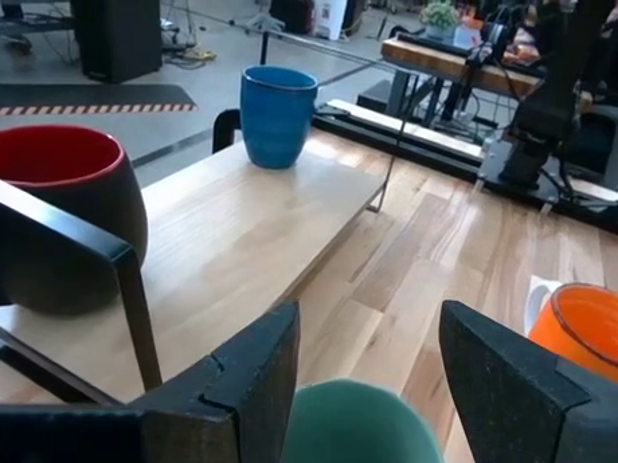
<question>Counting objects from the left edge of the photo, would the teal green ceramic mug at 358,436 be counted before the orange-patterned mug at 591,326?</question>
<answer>yes</answer>
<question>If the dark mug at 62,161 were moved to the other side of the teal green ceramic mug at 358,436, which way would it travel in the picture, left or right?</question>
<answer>right</answer>
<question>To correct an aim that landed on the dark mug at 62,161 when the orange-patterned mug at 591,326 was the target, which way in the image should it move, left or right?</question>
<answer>right</answer>
